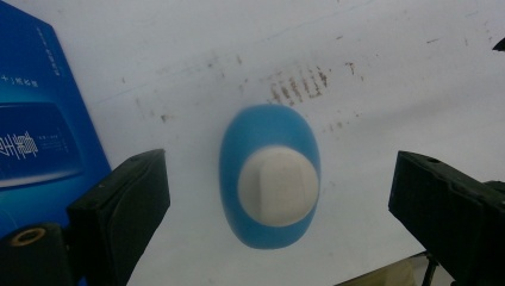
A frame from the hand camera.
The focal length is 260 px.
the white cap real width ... 3.2 centimetres
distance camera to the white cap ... 10.2 centimetres
